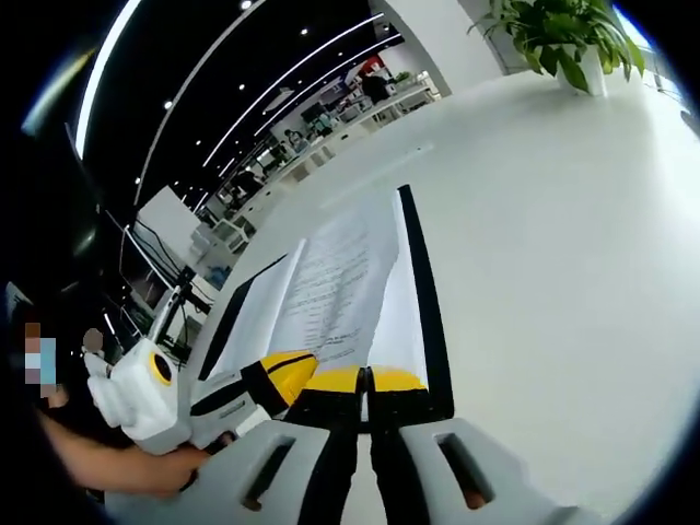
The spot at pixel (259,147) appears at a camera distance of 4950 millimeters.
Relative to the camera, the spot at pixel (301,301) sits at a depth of 276 millimeters.
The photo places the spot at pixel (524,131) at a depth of 246 millimeters.
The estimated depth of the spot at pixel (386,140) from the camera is 653 millimeters.
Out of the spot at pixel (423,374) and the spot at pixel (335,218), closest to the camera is the spot at pixel (423,374).
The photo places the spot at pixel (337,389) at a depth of 83 millimeters.
